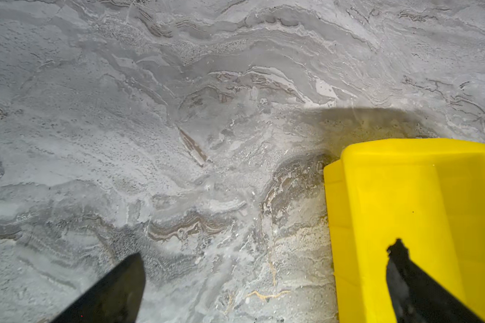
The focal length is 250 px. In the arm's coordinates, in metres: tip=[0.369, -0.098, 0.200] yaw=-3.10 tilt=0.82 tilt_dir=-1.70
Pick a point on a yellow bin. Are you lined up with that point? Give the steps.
Yellow bin: at (418, 190)
Going straight down, the gripper lands at: (238, 242)
Gap right in the picture ≈ 0.229 m
Gap up in the picture ≈ 0.055 m
Picture right, in the arm's axes = (cos(yaw), sin(yaw)) = (cos(-3.10), sin(-3.10)) = (-0.999, -0.042)
Picture up, in the arm's axes = (-sin(yaw), cos(yaw)) = (0.042, -0.999)
Move = gap right × picture right + gap up × picture up = 0.229 × (-0.999, -0.042) + 0.055 × (0.042, -0.999) = (-0.226, -0.065) m
New position = tip + move = (0.369, -0.098) + (-0.226, -0.065) = (0.143, -0.163) m
Distance to move = √((-0.226)² + (-0.065)²) = 0.235 m
Lined up (within 0.02 m)? 0.235 ≥ 0.02, so no
